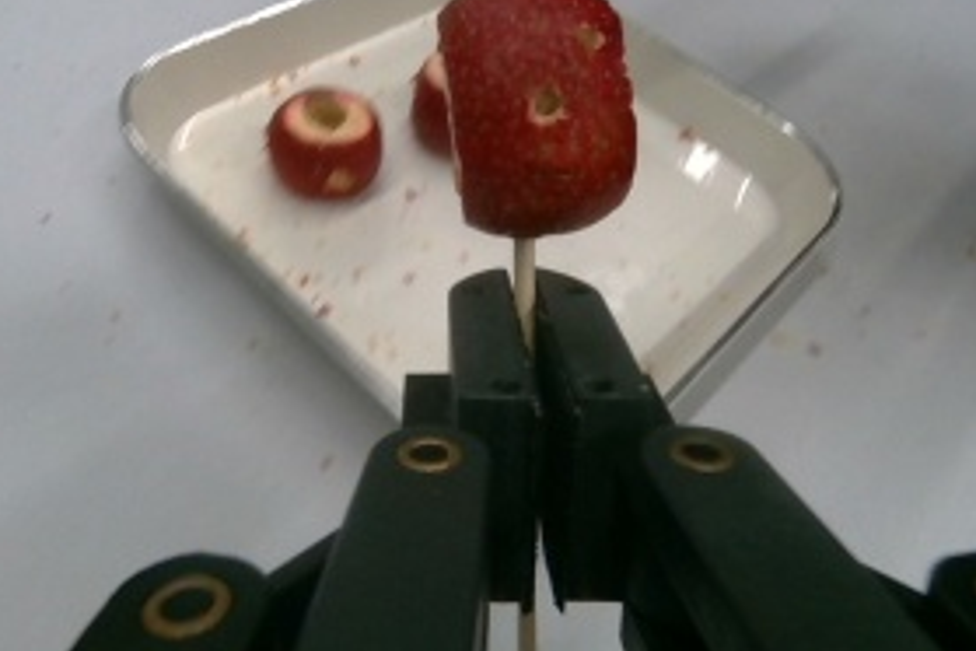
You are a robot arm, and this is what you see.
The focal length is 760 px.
Grasp planning: width of the red cored fruit at pixel column 327, row 124?
~27 mm
What's the depth to the tray at pixel column 697, row 257?
~203 mm
